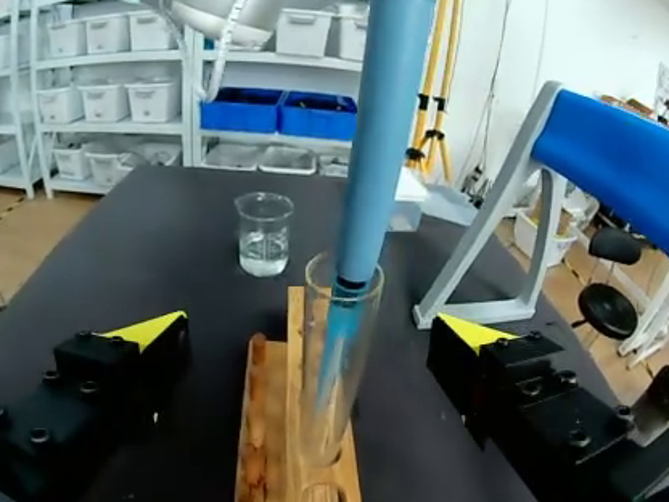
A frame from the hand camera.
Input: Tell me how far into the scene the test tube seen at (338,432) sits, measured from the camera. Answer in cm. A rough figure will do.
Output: about 13 cm
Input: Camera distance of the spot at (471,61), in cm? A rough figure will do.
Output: about 203 cm
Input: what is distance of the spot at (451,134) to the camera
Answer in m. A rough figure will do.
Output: about 2.33 m
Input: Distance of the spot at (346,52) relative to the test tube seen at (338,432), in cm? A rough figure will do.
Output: about 170 cm
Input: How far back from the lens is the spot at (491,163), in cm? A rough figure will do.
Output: about 252 cm
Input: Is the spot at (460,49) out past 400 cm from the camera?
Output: no
